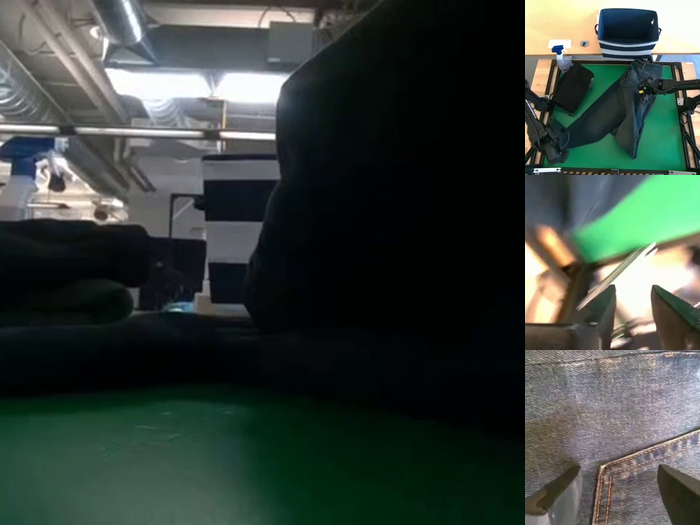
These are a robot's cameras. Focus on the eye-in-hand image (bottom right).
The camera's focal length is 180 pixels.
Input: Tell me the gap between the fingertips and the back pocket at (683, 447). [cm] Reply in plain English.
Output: Something like 5.2cm.
